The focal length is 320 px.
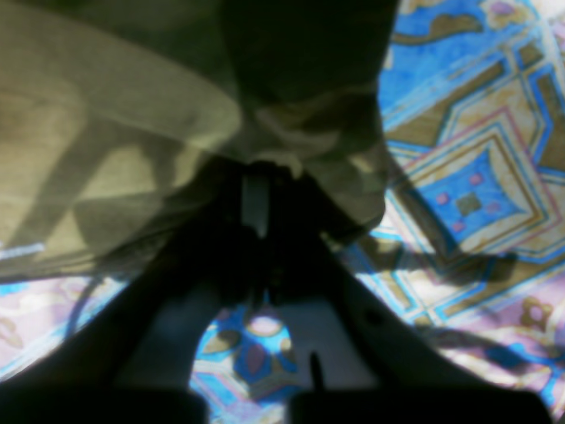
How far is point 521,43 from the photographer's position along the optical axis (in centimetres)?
10.1

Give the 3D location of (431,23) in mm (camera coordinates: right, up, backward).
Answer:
(43, 55, -97)

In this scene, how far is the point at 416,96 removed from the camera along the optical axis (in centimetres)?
10.4

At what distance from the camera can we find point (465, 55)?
10.1 cm

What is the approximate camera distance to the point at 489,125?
4.31 inches

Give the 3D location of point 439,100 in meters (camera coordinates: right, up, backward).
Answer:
(0.049, 0.035, -0.106)

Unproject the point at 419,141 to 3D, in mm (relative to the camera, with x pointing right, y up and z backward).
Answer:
(44, 23, -109)

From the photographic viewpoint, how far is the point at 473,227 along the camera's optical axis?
122 mm

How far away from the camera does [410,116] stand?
10.6 centimetres

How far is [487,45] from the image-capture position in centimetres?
10.1

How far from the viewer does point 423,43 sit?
99mm

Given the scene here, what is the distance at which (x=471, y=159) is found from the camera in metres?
0.113
